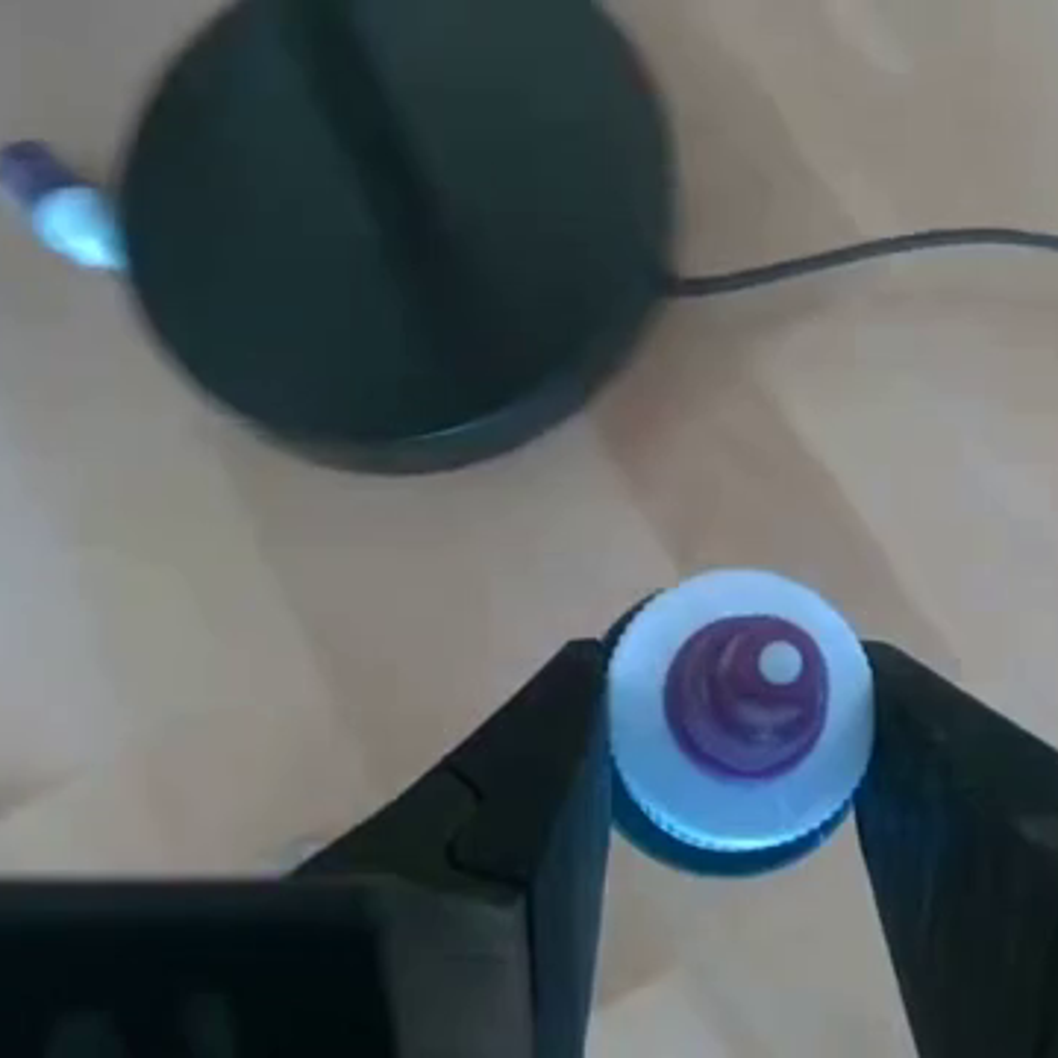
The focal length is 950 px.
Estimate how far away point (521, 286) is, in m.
0.241
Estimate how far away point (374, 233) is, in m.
0.246
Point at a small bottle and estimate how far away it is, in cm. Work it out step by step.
Pixel: (66, 207)
Edges: (36, 233), (86, 183)
Size in the image = √((86 − 36)² + (233 − 183)²) = 71 px
True size ≈ 2.0 cm
Distance = focal length × true size / size in the image = 950 × 2.0 / 71 = 26.8 cm
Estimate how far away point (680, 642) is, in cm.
9.6
